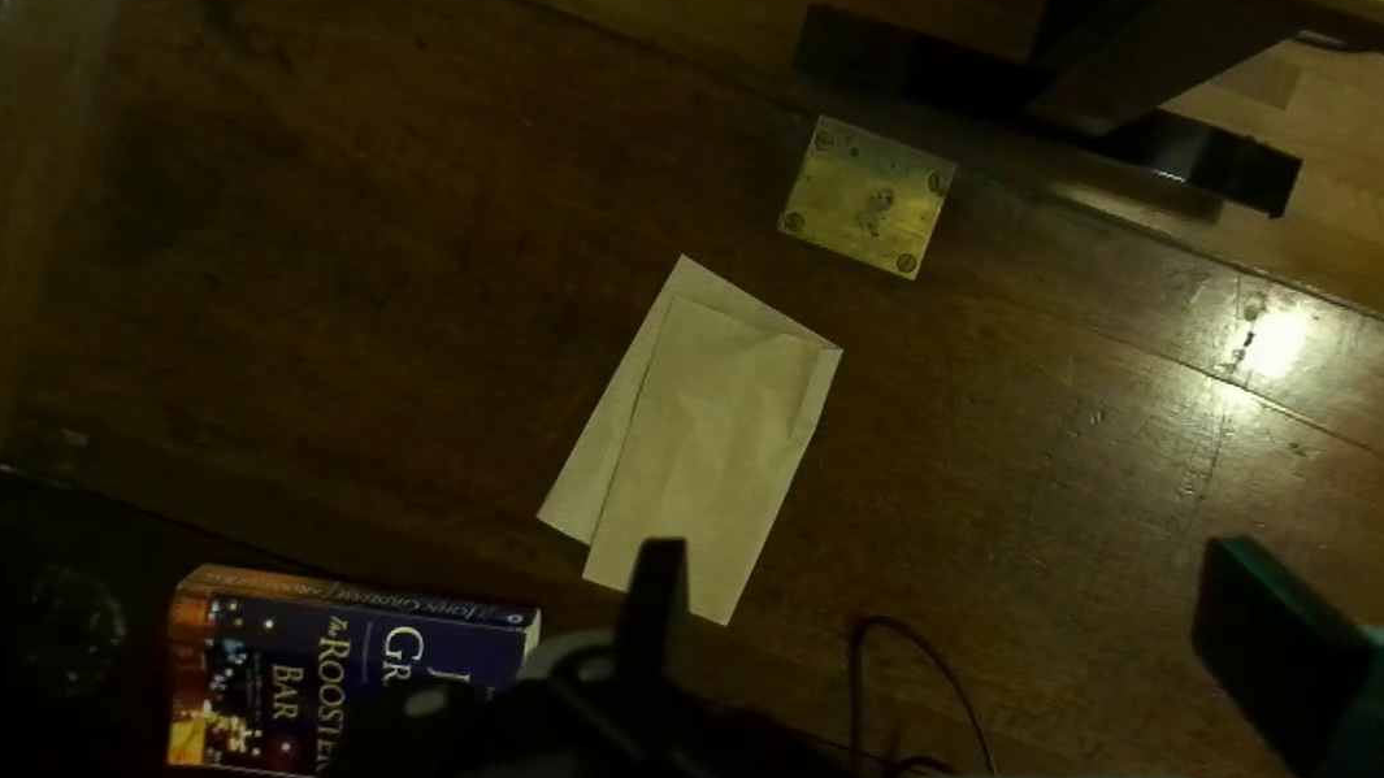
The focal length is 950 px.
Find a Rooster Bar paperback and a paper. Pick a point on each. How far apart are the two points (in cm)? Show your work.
Rooster Bar paperback: at (294, 644), depth ≈ 51.0 cm
Paper: at (698, 430), depth ≈ 52.6 cm
Gap in the image plane ≈ 24.3 cm
Depth gap = 52.6 − 51.0 = 1.6 cm
Distance = √(gap in the image plane² + depth gap²) = √(24.3² + 1.6²) = 24.4 cm
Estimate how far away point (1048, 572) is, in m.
0.542
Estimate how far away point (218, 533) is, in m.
0.542
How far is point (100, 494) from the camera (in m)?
0.542
